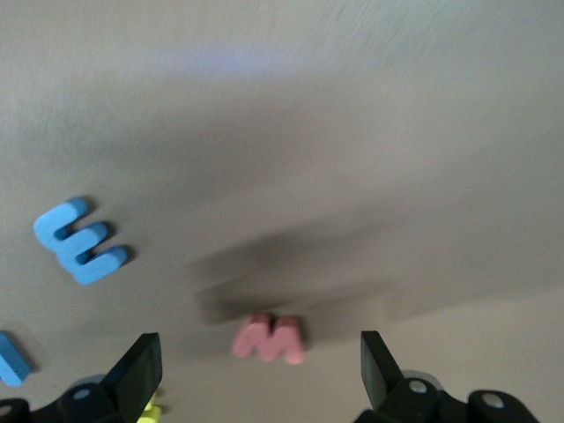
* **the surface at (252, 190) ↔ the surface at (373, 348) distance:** 3.1 inches
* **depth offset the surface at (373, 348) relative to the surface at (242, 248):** -1.0 inches
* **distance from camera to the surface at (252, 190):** 5.7 inches
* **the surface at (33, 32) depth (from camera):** 4.8 inches
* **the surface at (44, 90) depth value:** 5.1 inches
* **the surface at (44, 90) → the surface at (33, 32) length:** 0.8 inches
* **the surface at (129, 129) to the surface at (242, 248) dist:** 2.7 inches
